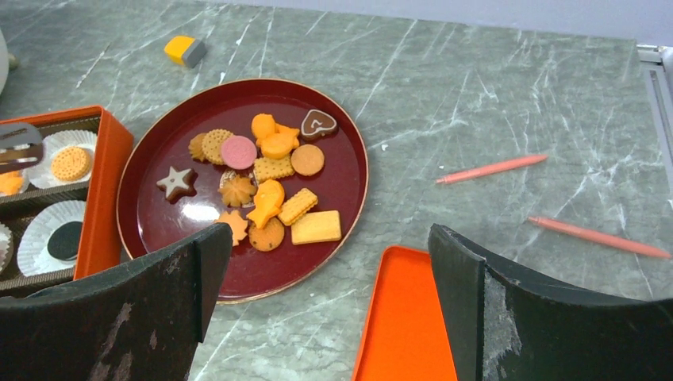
Using the camera axes x forward, y left, z up, what are the x, y, z coordinates of the ridged round biscuit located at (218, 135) in centimetres? -> 43.9, 15.8, 6.8
camera frame is x forward, y left, z up. where is the pink round, in centimetres? -> 43.3, 13.3, 4.8
